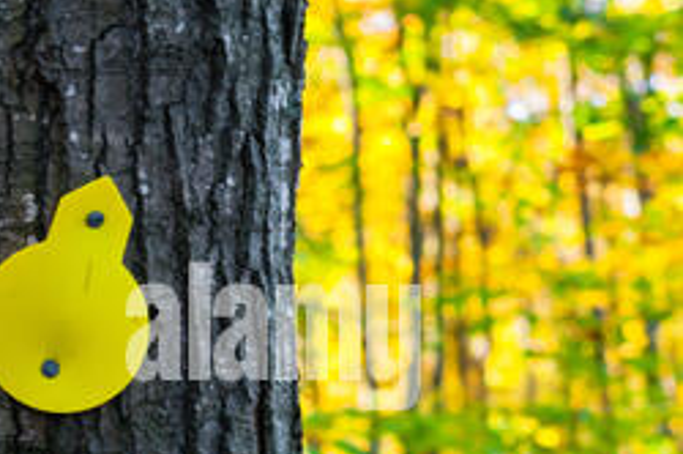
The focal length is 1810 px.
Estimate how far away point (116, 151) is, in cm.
98.8
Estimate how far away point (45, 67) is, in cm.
97.7
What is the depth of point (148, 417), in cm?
99.4
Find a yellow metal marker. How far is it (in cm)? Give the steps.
Pixel: (66, 310)
Opposite edges: (39, 408), (105, 179)
Apparent size = sqrt((105 - 39)**2 + (408 - 179)**2) = 238 px
True size ~ 13.0 cm
Distance from the camera = focal length * true size / apparent size = 1810 * 13.0 / 238 = 98.9 cm
